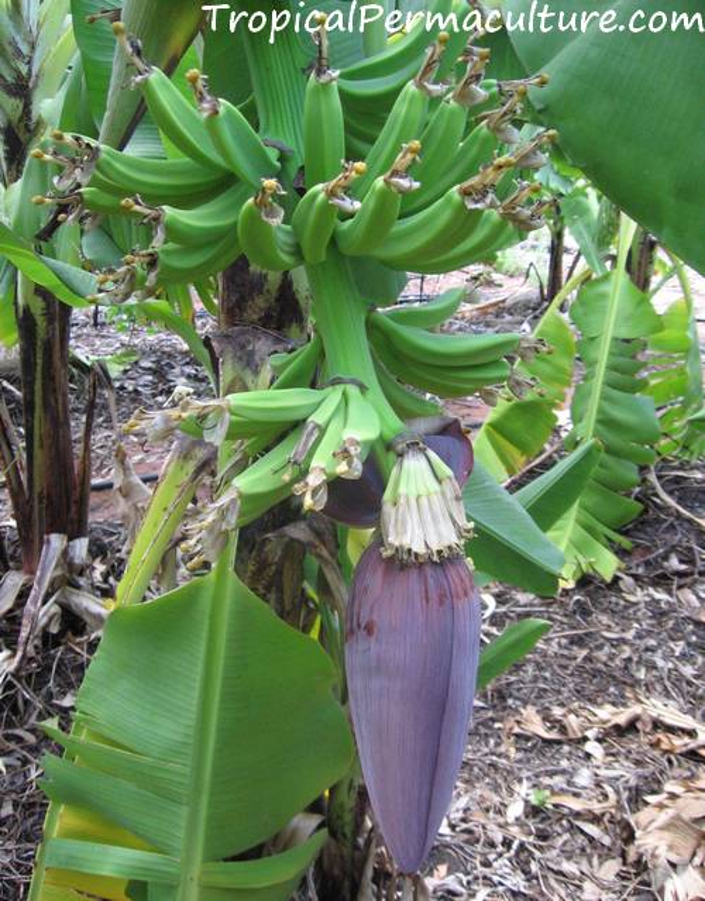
which is larger the purple banana bract seen at (411, 690) or the green banana seen at (323, 117)
Tell me briefly.
Answer: Probably the purple banana bract.
How wide do my fingers need to spread to hold the green banana seen at (323, 117), in cm? Answer in a sentence.
Answer: I'd put it at 3.4 centimetres.
Ignore everything else; how wide is the banana bunch seen at (322, 220), in cm? Answer in a sentence.
Answer: It measures about 45.3 centimetres.
